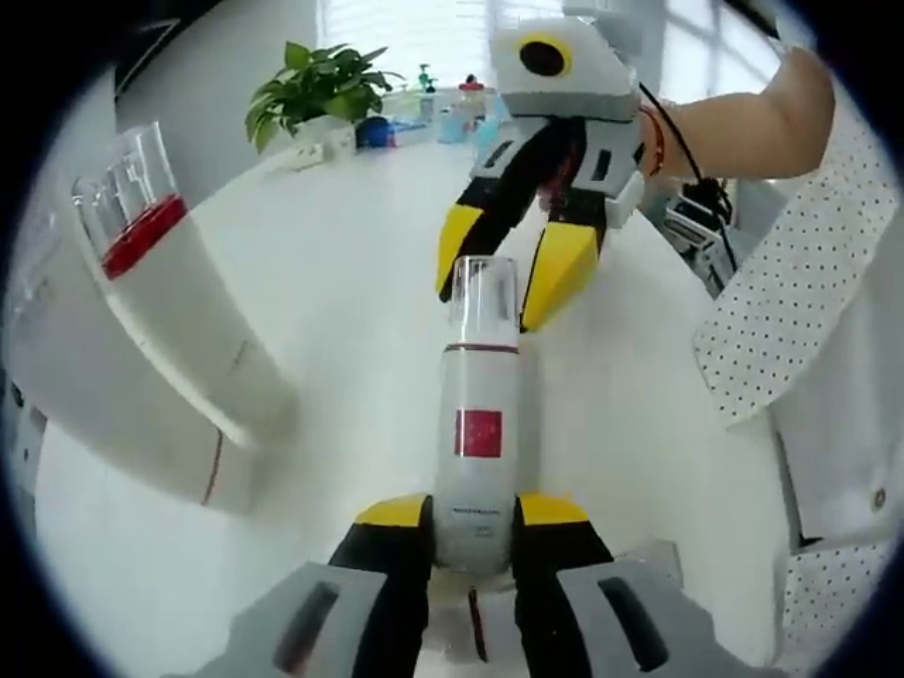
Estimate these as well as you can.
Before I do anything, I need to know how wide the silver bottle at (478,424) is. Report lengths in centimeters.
3 centimeters

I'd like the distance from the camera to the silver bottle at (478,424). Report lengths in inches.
4 inches

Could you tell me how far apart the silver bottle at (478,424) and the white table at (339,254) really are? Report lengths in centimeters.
22 centimeters

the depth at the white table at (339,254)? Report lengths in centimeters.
24 centimeters

